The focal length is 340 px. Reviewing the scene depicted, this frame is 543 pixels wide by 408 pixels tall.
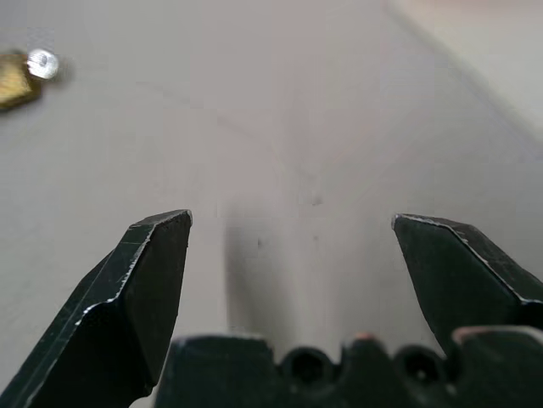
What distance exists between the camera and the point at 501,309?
0.06 meters

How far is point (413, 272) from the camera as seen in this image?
9.2cm

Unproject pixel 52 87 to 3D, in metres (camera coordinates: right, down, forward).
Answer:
(-0.106, -0.056, 0.161)

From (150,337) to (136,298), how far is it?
0.01 metres

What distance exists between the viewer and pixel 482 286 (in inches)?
2.59

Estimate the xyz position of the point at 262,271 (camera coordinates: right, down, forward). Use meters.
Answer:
(-0.002, 0.025, 0.121)

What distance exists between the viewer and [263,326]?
11.4 cm

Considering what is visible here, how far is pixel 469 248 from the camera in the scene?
0.07 m

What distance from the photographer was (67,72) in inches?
6.40

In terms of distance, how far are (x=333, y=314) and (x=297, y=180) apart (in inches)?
2.04

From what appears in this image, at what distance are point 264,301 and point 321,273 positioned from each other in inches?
0.88

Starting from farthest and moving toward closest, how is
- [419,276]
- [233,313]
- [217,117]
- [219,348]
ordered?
[217,117]
[233,313]
[419,276]
[219,348]

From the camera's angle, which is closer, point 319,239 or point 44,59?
point 319,239

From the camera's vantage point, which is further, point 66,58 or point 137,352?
point 66,58

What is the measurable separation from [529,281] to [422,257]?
2.8cm

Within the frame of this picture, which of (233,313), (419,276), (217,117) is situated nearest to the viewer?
(419,276)

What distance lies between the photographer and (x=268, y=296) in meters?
0.12

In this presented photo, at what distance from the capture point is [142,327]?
0.210ft

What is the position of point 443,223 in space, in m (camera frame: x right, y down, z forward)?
(0.042, 0.005, 0.079)

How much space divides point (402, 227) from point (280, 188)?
0.169ft

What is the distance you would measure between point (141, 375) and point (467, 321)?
68 millimetres

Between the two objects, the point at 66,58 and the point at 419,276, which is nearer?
the point at 419,276

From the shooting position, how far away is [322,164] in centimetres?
13.4
